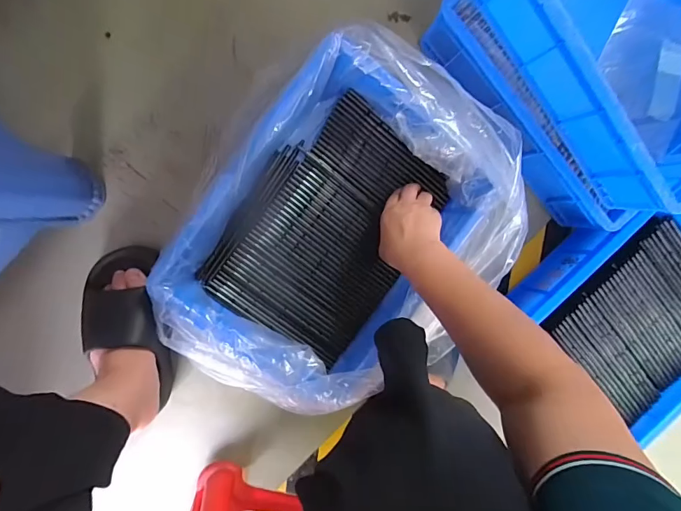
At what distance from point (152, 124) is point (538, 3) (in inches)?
20.84

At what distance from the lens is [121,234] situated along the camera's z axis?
1.939 ft

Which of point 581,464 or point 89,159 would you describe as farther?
point 89,159

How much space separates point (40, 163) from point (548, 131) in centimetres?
68.8

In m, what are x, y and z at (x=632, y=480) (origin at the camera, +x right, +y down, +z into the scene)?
(0.175, 0.135, 0.231)

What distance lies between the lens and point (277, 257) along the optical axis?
0.60 metres

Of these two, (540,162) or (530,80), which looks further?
(540,162)

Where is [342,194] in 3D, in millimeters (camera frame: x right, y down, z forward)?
(3, -93, 599)

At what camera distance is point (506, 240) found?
488 mm

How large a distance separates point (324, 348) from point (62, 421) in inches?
13.23

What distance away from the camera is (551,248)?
27.23 inches

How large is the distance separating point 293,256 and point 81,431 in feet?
1.08

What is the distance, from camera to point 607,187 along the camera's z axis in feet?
1.81

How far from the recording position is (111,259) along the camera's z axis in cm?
54.6

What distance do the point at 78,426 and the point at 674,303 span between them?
2.818 ft

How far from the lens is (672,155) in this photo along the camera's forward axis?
21.90 inches

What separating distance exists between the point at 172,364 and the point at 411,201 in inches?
17.55

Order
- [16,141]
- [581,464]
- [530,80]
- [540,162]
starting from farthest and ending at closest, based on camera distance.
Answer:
1. [540,162]
2. [530,80]
3. [16,141]
4. [581,464]

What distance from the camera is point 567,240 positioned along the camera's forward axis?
0.68 m

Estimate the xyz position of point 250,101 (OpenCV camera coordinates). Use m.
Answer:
(-0.124, -0.214, 0.544)

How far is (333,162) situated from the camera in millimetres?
594

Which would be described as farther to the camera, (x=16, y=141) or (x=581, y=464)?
(x=16, y=141)

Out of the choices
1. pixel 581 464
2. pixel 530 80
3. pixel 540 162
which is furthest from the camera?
pixel 540 162
